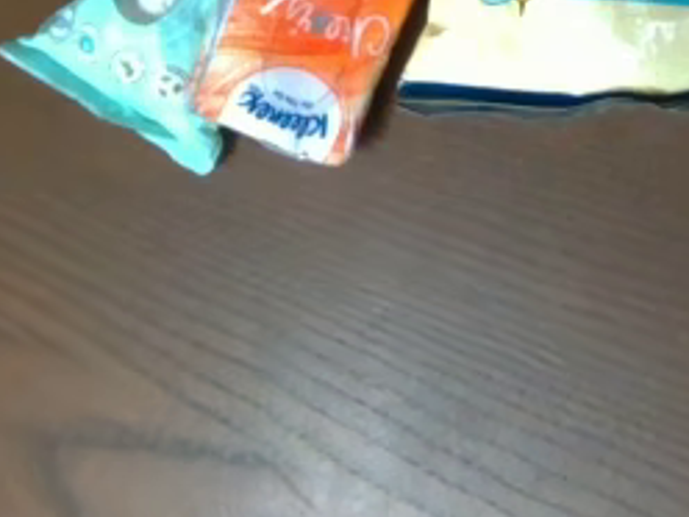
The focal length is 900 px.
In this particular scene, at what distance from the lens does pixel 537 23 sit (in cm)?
22.9

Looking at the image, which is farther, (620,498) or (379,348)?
(379,348)

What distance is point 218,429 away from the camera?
1.040ft

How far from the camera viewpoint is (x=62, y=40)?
0.287m

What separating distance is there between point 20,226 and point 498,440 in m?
0.190

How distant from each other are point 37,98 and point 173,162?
6.4 centimetres

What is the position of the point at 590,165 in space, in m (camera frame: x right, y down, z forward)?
(0.072, -0.028, 0.269)

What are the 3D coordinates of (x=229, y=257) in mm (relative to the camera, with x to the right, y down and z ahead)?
(-40, -1, 310)

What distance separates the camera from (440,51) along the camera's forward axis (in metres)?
0.234

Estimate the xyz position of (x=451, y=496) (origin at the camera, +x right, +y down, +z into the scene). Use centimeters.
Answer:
(3.3, 7.3, 29.2)

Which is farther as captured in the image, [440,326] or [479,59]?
[440,326]

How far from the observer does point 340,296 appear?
0.298m

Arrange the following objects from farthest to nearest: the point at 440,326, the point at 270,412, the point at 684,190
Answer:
the point at 270,412
the point at 440,326
the point at 684,190

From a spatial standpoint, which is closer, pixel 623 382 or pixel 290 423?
pixel 623 382

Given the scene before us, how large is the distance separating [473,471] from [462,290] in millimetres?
55

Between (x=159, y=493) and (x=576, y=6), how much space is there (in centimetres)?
21.7

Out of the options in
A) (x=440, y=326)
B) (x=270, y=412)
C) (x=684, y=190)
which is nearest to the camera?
(x=684, y=190)

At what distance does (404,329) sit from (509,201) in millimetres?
53

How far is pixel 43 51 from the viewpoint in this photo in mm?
295

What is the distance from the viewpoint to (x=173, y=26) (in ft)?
0.890

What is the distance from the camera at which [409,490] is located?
29.6cm

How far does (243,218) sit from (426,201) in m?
0.064

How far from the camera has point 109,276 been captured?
1.072 ft
